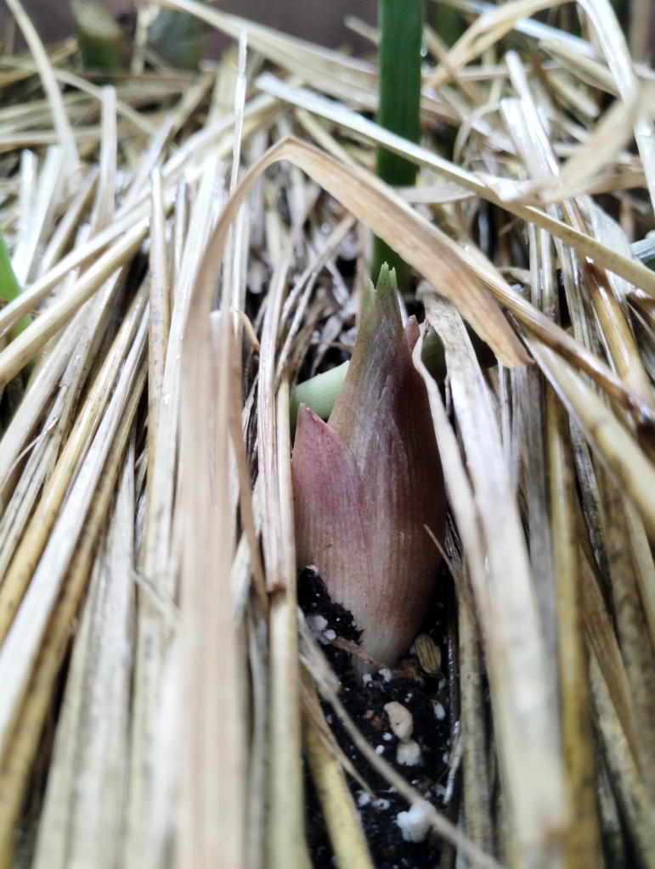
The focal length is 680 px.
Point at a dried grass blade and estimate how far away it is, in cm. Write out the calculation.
Pixel: (396, 233)
Opposite edges: (279, 142), (526, 360)
Apparent size = √((526 − 279)² + (360 − 142)²) = 329 px
Physical size ≈ 4.2 cm
Depth = focal length × physical size / apparent size = 680 × 4.2 / 329 = 8.7 cm
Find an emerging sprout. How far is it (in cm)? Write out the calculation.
Pixel: (375, 484)
Opposite edges: (371, 654), (386, 265)
Apparent size = √((386 − 371)² + (654 − 265)²) = 389 px
Physical size ≈ 5.6 cm
Depth = focal length × physical size / apparent size = 680 × 5.6 / 389 = 9.8 cm
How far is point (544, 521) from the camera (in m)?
0.078
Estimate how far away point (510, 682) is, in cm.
6.0
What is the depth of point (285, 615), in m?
0.079
